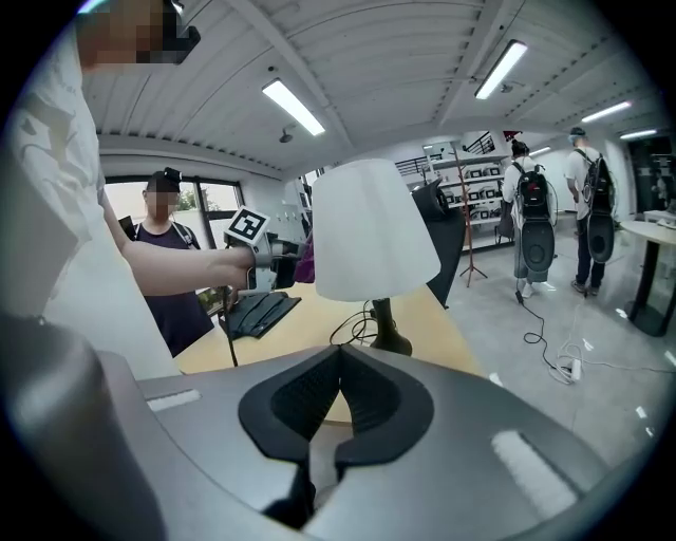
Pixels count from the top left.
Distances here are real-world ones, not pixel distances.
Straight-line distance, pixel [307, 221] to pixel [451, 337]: 4.10 m.
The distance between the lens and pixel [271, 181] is 3.33 m.
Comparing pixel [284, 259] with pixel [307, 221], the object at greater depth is pixel [307, 221].
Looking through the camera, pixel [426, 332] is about 0.35 m away.
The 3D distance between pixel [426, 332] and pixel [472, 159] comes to 3.58 m.
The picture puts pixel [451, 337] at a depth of 0.30 m.
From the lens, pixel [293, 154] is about 2.95 m away.
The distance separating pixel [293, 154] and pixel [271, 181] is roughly 0.81 m.
